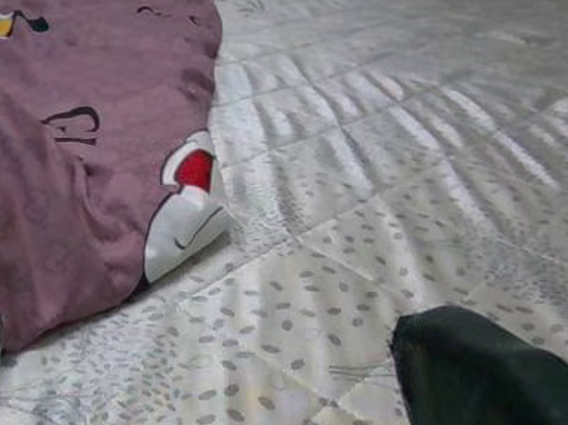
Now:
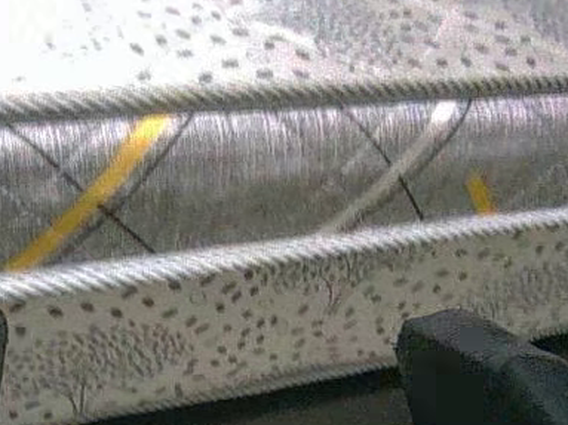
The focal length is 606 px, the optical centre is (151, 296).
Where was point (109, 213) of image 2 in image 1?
out of view
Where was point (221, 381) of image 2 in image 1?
out of view
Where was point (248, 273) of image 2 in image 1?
out of view
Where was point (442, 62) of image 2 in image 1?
out of view
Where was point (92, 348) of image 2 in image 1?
out of view
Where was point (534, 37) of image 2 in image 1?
out of view
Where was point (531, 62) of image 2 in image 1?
out of view
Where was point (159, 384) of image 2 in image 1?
out of view
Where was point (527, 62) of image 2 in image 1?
out of view
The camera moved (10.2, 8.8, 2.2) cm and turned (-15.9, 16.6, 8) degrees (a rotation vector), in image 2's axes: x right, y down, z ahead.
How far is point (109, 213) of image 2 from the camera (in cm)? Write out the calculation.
In image 1: out of view, so can't triangulate
Depth ~ 24.3 cm
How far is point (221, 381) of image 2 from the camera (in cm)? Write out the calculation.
In image 1: out of view, so can't triangulate
Depth ~ 37.0 cm
